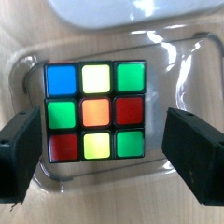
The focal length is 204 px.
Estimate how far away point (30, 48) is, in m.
0.164
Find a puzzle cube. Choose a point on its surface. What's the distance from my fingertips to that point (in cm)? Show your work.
Where the fingertips would meet: at (98, 123), depth ≈ 11.2 cm
Puzzle cube: at (95, 111), depth ≈ 9.1 cm
Forward = object depth - fingertip depth = 9.1 - 11.2 = -2.1 cm
Right of the fingertips ≈ -0.3 cm
Down from the fingertips ≈ -0.7 cm
Distance = √(forward² + right² + down²) = √((-2.1)² + (-0.3)² + (-0.7)²) = 2.2 cm
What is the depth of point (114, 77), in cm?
8.9
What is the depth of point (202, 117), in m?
0.179
